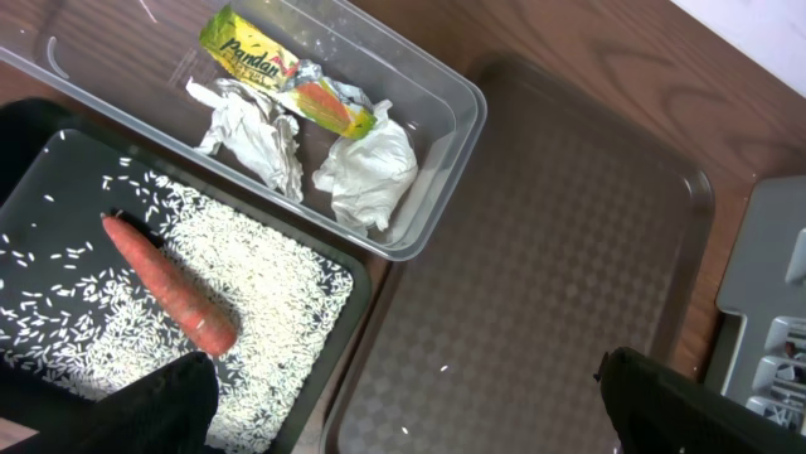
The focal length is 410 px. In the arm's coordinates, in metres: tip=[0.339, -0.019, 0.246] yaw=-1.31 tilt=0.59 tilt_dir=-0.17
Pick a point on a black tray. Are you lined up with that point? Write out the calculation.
Black tray: pixel (34, 402)
Where the gripper would land: (321, 288)
Gap right in the picture ≈ -0.192 m
Gap up in the picture ≈ -0.075 m
Picture right, in the arm's axes = (cos(yaw), sin(yaw)) = (cos(-1.31), sin(-1.31)) = (0.258, -0.966)
Picture up, in the arm's axes = (-sin(yaw), cos(yaw)) = (0.966, 0.258)
Move = gap right × picture right + gap up × picture up = -0.192 × (0.258, -0.966) + (-0.075) × (0.966, 0.258) = (-0.122, 0.166) m
Goal = tip + move = (0.339, -0.019) + (-0.122, 0.166) = (0.217, 0.147) m
Distance to move = √((-0.122)² + 0.166²) = 0.206 m
Lined up (within 0.02 m)? 0.206 ≥ 0.02, so no
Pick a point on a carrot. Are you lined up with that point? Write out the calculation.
Carrot: pixel (203, 320)
Where the gripper would land: (321, 288)
Gap right in the picture ≈ -0.085 m
Gap up in the picture ≈ -0.021 m
Picture right, in the arm's axes = (cos(yaw), sin(yaw)) = (cos(-1.31), sin(-1.31)) = (0.258, -0.966)
Picture up, in the arm's axes = (-sin(yaw), cos(yaw)) = (0.966, 0.258)
Move = gap right × picture right + gap up × picture up = -0.085 × (0.258, -0.966) + (-0.021) × (0.966, 0.258) = (-0.042, 0.077) m
Goal = tip + move = (0.339, -0.019) + (-0.042, 0.077) = (0.297, 0.058) m
Distance to move = √((-0.042)² + 0.077²) = 0.088 m
Lined up (within 0.02 m)? 0.088 ≥ 0.02, so no
